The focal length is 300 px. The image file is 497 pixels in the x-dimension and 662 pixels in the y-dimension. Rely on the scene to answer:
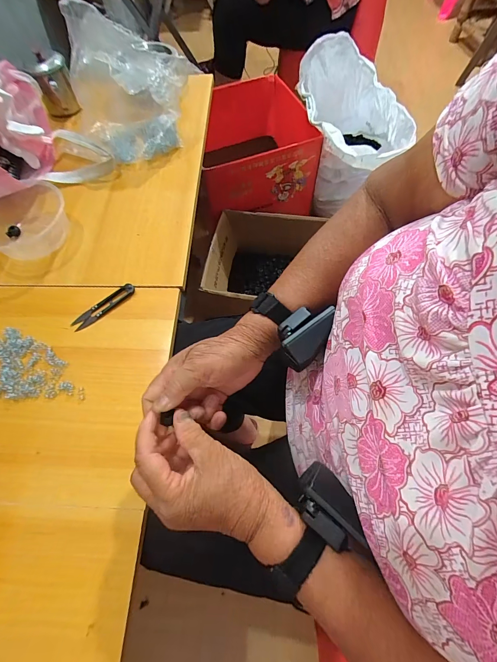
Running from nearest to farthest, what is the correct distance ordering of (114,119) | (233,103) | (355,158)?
(114,119)
(355,158)
(233,103)

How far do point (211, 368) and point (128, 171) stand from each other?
19.58 inches

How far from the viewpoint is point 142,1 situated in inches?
51.90

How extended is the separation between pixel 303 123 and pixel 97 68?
0.866m

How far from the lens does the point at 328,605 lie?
8.55 inches

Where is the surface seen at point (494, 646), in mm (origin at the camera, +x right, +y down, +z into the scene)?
(117, 150, 145)

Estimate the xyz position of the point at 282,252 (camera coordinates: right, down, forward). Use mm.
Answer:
(117, -271, 1051)

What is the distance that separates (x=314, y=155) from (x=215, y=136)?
1.563ft

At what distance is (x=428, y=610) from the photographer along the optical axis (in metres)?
0.168

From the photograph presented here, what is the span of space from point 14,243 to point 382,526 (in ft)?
2.079

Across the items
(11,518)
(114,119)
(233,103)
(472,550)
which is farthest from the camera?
(233,103)

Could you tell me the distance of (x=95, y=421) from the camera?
391mm

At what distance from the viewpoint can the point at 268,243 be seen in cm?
100.9

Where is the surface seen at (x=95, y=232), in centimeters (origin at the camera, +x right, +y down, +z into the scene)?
(-26.1, -16.8, 51.9)

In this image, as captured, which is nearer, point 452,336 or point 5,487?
point 452,336

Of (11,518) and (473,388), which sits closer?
(473,388)

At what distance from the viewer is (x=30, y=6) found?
901 millimetres

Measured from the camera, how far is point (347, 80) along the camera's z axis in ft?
2.765

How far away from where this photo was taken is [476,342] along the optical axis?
0.504ft

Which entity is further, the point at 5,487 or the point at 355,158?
the point at 355,158

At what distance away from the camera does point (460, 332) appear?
0.530ft

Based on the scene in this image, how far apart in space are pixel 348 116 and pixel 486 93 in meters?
0.961

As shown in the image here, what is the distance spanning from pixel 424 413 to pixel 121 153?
0.648 metres
